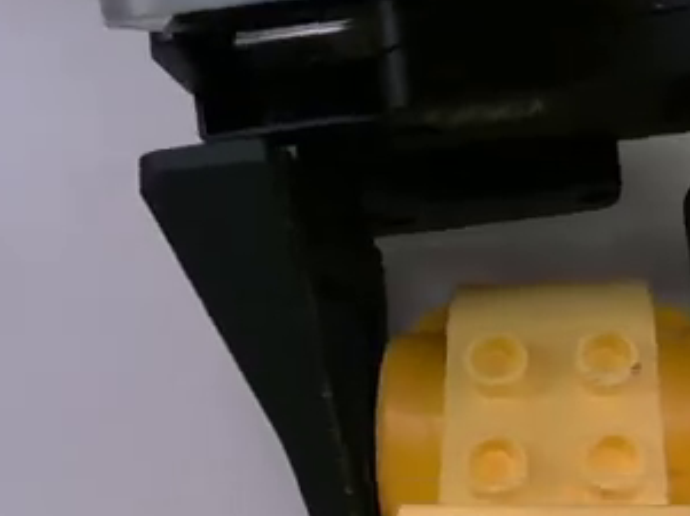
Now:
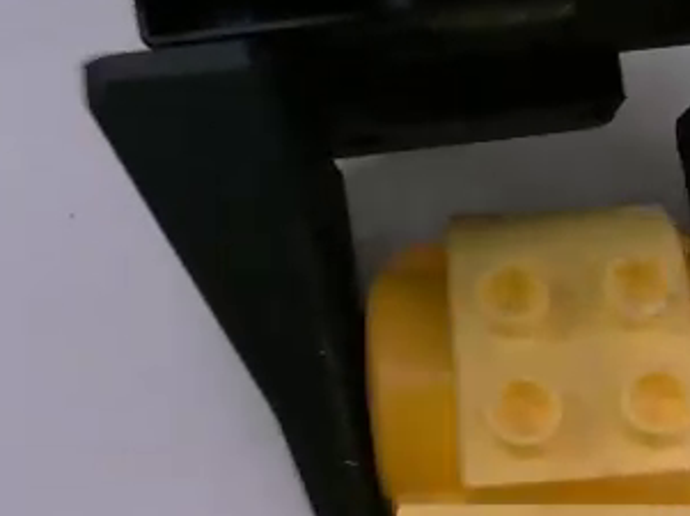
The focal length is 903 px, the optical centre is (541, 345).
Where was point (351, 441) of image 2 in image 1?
moved
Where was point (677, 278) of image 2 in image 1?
moved
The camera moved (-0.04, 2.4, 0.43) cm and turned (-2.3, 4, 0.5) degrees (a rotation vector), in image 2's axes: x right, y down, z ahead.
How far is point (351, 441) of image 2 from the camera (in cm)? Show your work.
Same point in image 1: it moved, so can't triangulate
Depth by eye ~ 11.5 cm
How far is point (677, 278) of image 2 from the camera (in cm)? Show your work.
Same point in image 1: it moved, so can't triangulate
Depth by eye ~ 11.6 cm
